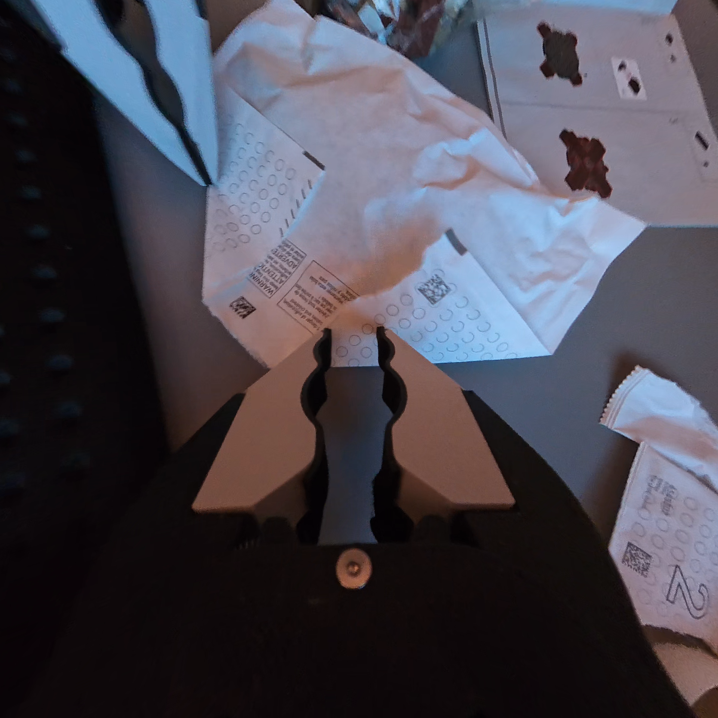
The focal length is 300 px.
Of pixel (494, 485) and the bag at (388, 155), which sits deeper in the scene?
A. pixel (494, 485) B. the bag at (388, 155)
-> B
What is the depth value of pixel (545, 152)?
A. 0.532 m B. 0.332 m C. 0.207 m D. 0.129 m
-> C
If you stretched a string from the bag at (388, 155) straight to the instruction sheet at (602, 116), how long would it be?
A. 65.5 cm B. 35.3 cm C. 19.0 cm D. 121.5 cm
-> C
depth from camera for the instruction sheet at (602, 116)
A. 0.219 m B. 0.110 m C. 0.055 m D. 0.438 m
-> A
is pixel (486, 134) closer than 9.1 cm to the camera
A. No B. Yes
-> A
